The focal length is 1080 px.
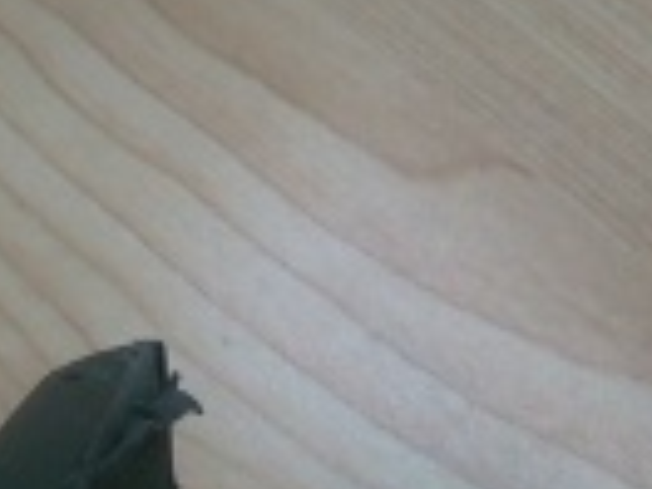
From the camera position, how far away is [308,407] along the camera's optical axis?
0.491 feet

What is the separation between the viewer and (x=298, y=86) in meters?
0.173

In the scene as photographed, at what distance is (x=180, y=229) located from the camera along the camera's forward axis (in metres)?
0.163

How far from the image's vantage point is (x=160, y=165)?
0.169 metres

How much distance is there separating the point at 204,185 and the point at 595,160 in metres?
0.059

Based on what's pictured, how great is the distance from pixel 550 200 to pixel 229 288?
0.050 m

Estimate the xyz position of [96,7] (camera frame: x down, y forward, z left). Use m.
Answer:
(-0.038, 0.182, 0.037)

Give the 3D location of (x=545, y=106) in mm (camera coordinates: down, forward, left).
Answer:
(-21, 169, -35)

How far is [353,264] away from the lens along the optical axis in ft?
0.522

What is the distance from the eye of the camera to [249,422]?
149 mm

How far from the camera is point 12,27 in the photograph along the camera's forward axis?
18.2cm

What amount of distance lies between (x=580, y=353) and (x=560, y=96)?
0.043m

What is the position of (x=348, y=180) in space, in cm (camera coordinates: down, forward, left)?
(-0.9, 16.5, -0.4)

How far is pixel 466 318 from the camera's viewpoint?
0.154 metres

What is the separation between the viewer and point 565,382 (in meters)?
0.149
